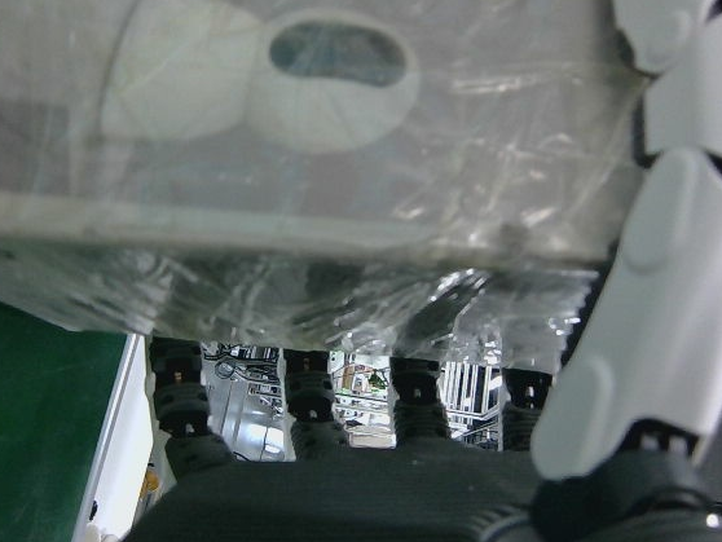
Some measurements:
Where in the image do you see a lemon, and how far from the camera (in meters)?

I don't see a lemon.

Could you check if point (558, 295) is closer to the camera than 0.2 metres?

Yes

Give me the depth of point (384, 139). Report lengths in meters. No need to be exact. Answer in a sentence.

The depth is 0.10 metres.

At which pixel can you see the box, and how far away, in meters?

(264, 133), 0.10 metres

